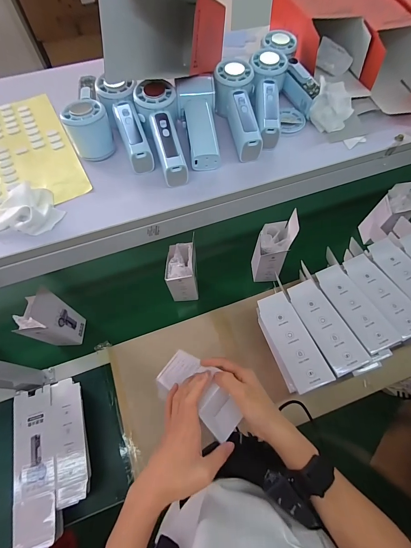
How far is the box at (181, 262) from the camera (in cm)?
71.8
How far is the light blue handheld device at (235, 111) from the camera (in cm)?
40.3
